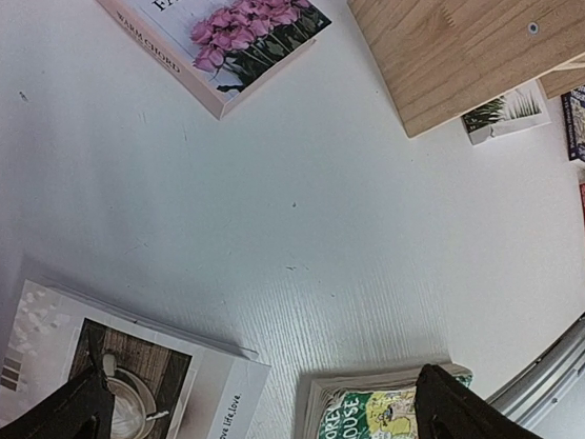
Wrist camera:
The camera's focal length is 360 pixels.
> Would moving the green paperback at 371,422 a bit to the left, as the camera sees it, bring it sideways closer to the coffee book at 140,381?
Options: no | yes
yes
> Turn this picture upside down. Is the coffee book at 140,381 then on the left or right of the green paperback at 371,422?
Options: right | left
right
